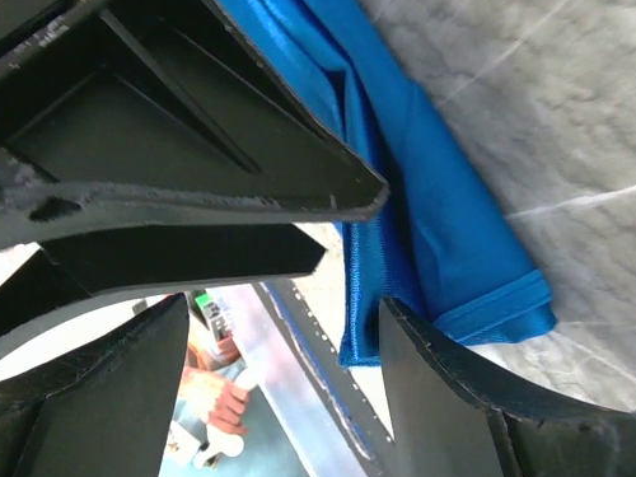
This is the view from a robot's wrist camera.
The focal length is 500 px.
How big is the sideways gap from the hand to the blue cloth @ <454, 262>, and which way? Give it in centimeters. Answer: Right: 5.0 centimeters
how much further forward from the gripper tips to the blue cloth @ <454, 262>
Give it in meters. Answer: Roughly 0.007 meters
